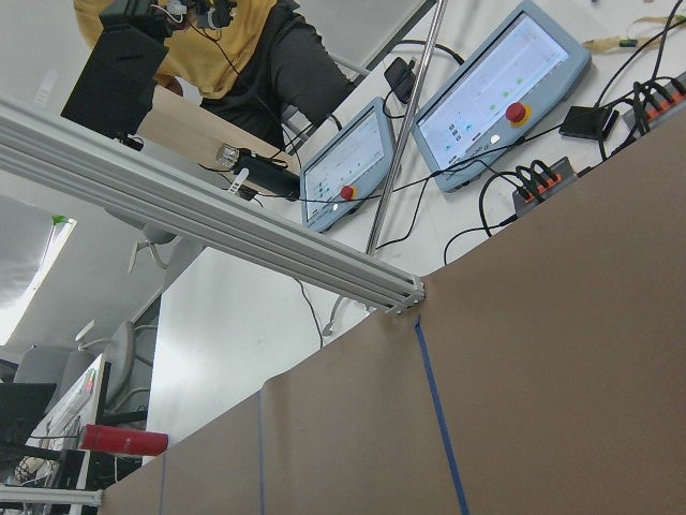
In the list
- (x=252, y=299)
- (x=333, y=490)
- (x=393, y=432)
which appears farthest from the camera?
(x=252, y=299)

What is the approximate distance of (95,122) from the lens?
112.6 cm

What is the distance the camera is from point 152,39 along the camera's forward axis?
1.003 m

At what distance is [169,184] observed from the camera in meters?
0.464

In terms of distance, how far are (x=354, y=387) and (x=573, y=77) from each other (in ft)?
1.820

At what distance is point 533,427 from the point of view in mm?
520

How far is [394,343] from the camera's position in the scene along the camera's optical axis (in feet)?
2.323

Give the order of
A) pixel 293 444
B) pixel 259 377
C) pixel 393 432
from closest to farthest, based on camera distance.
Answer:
pixel 393 432 → pixel 293 444 → pixel 259 377

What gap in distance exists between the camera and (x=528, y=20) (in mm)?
814

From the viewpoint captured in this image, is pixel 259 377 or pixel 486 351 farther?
pixel 259 377

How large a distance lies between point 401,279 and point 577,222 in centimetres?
22.4

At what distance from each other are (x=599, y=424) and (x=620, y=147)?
0.343 meters

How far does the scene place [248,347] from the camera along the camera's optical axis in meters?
1.234

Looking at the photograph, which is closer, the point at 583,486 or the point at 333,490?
the point at 583,486

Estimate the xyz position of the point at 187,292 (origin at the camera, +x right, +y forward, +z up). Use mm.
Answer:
(-527, 1661, -122)

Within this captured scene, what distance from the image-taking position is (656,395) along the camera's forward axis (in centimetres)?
44.4

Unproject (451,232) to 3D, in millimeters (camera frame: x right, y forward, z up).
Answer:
(182, 839, 40)

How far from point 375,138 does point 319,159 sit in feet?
0.658

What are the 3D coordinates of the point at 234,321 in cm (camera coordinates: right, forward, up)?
(-29.7, 133.8, -17.7)

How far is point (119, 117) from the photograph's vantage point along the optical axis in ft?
3.675

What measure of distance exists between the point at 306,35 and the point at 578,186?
3.706 ft

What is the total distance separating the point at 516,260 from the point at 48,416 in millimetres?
2607
